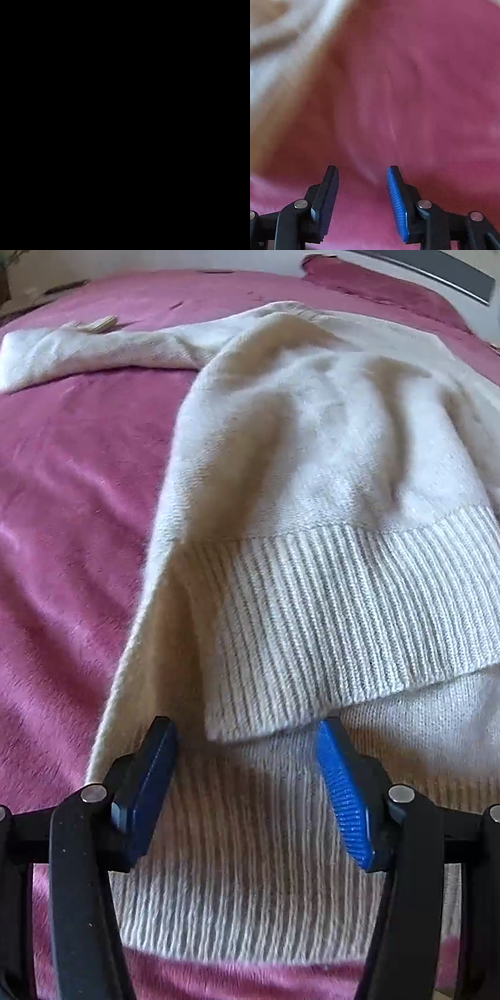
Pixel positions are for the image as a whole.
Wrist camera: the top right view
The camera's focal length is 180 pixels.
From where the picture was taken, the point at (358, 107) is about 5.6 inches away.
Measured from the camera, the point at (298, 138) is 5.5 inches away.
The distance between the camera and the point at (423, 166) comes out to 5.4 inches.
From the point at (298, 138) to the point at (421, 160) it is 4.1 inches.
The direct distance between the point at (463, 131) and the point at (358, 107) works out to 3.6 inches.
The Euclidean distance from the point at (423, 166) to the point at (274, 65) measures 6.3 inches.
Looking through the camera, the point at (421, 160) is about 5.4 inches away.
